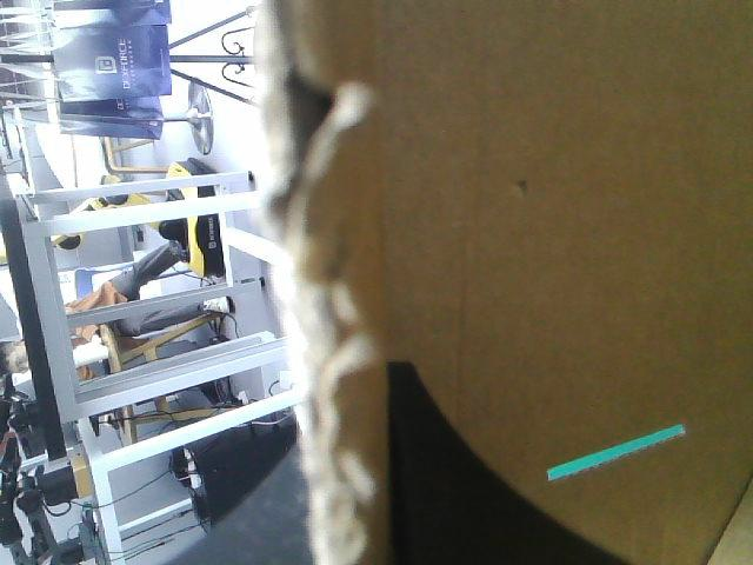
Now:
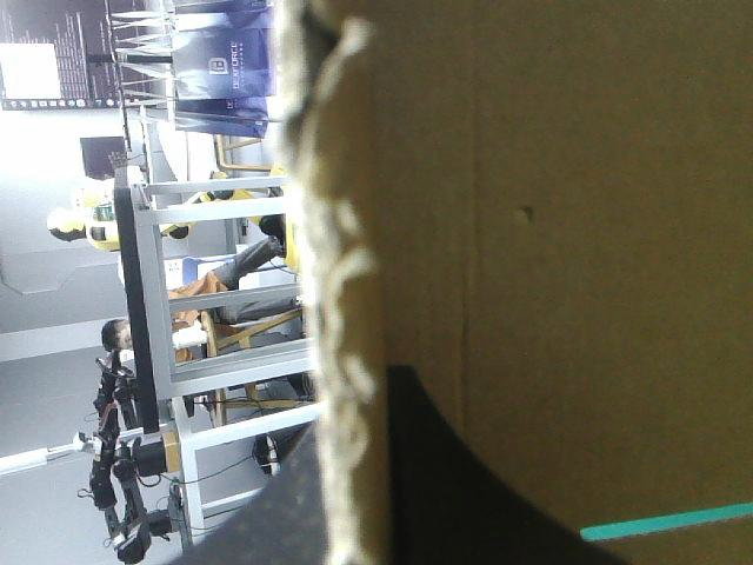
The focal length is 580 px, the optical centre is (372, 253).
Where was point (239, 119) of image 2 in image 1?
[131, 120]
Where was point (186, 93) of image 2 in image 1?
[71, 94]
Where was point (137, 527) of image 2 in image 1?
[48, 560]
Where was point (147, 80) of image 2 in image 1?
[23, 81]
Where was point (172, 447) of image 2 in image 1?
[81, 471]
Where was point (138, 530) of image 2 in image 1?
[49, 562]
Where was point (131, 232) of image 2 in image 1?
[20, 246]
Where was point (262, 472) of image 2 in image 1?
[182, 486]
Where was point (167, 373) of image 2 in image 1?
[71, 394]
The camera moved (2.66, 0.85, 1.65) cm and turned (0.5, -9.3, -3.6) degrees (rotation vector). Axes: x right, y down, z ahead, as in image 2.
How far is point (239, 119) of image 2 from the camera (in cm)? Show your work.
Match in image 1: (131, 120)
Lens distortion: small
Corrected for the turn = (131, 120) rotated by (-0.5, 9.3, 3.6) degrees = (244, 121)
Shift in x = 244 - 239 = 5 px, too small to triangulate
Estimated depth ~ 303.6 cm
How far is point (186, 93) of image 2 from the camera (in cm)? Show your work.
Match in image 1: (71, 94)
Lens distortion: small
Corrected for the turn = (71, 94) rotated by (-0.5, 9.3, 3.6) degrees = (192, 95)
Shift in x = 192 - 186 = 6 px, too small to triangulate
Estimated depth ~ 286.3 cm
